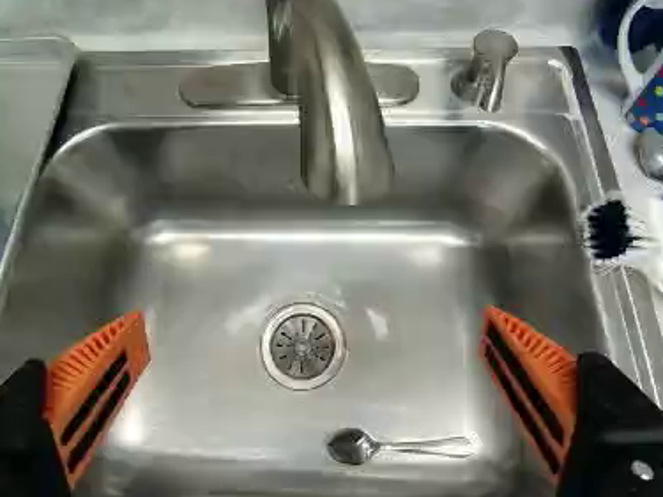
(1) need width of the drain at [303, 338]
(a) 1.3 cm
(b) 5.4 cm
(c) 11.0 cm
(d) 2.6 cm
Solution: (c) 11.0 cm
